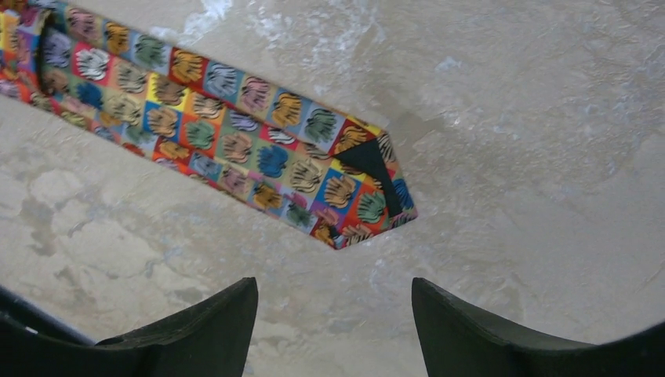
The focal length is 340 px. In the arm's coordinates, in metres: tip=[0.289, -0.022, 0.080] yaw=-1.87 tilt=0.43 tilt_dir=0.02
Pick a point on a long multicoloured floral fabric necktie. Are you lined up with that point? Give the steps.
Long multicoloured floral fabric necktie: pixel (282, 152)
Going straight down, the gripper lands at: (348, 219)
Error right in the image ≈ -0.039 m
Error up in the image ≈ 0.039 m
Image right, in the arm's axes = (cos(yaw), sin(yaw)) = (cos(-1.87), sin(-1.87)) = (-0.295, -0.956)
Image up, in the arm's axes = (-sin(yaw), cos(yaw)) = (0.956, -0.295)
Move = error right · image right + error up · image up = -0.039 · (-0.295, -0.956) + 0.039 · (0.956, -0.295) = (0.049, 0.026) m
Goal = tip + move = (0.289, -0.022) + (0.049, 0.026) = (0.338, 0.004) m
Length of the move = √(0.049² + 0.026²) = 0.055 m
Lined up (within 0.02 m)? 0.055 ≥ 0.02, so no
